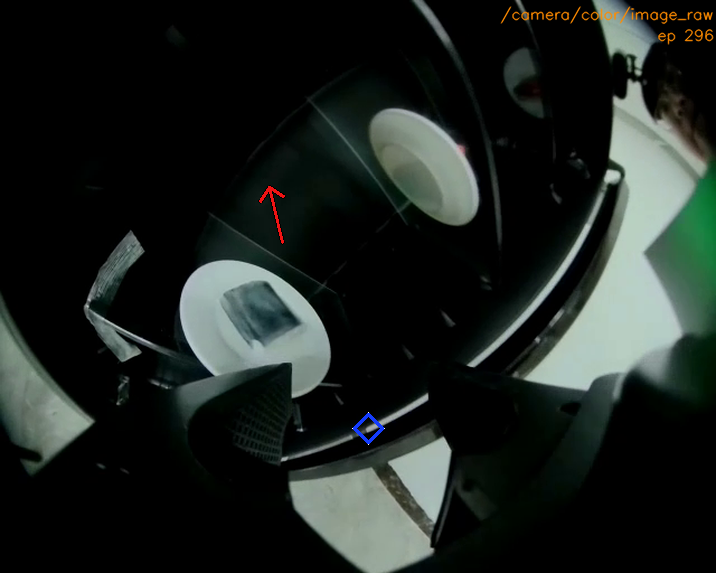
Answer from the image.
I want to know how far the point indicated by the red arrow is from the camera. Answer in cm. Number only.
21.1
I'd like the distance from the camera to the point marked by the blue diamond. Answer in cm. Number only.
21.4
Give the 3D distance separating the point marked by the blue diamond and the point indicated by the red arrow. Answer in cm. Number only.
39.4
